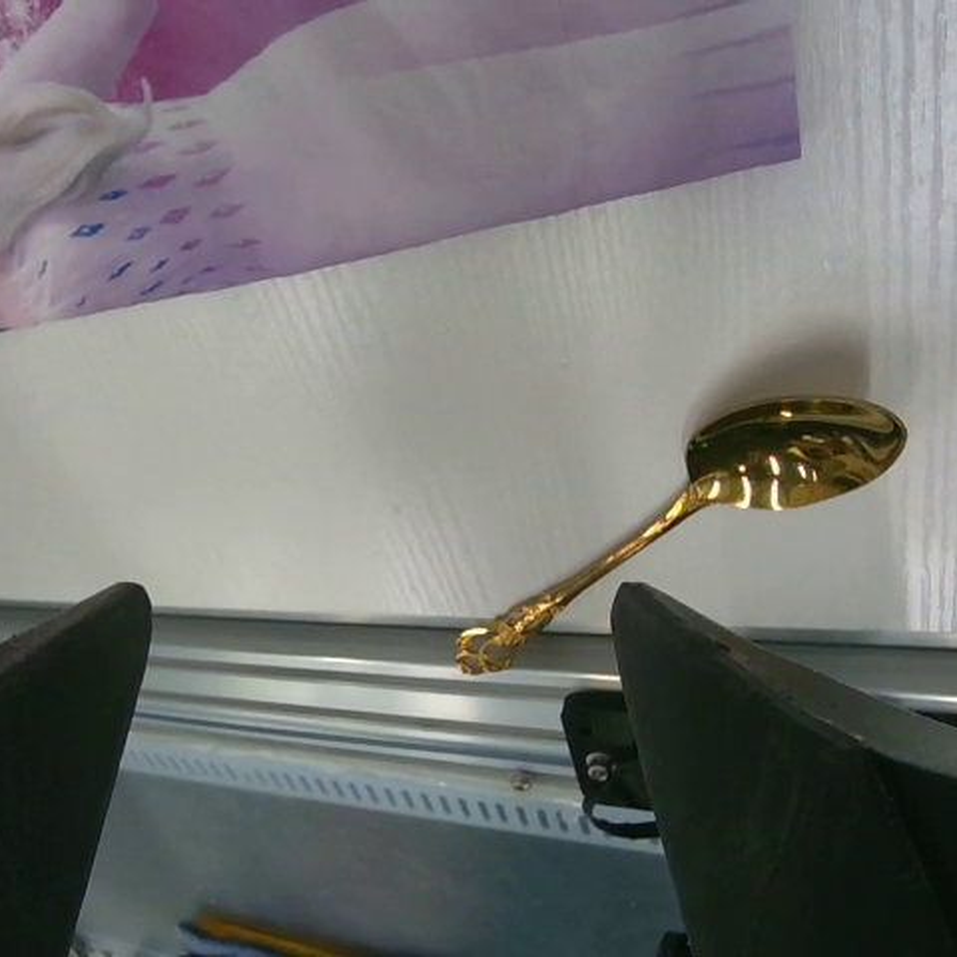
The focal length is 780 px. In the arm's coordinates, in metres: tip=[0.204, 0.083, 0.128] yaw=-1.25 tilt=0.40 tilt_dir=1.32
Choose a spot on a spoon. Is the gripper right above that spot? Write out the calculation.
Spoon: pixel (782, 453)
Going straight down, the gripper lands at: (513, 330)
Error right in the image ≈ 0.081 m
Error up in the image ≈ -0.014 m
Image right, in the arm's axes = (cos(yaw), sin(yaw)) = (cos(-1.25), sin(-1.25)) = (0.315, -0.949)
Image up, in the arm's axes = (-sin(yaw), cos(yaw)) = (0.949, 0.315)
Move = error right * image right + error up * image up = 0.081 * (0.315, -0.949) + (-0.014) * (0.949, 0.315) = (0.012, -0.081) m
Target = tip + move = (0.204, 0.083) + (0.012, -0.081) = (0.216, 0.002) m
Distance to move = sqrt(0.012^2 + (-0.081)^2) = 0.082 m
Lined up (within 0.02 m)? 0.082 >= 0.02, so no
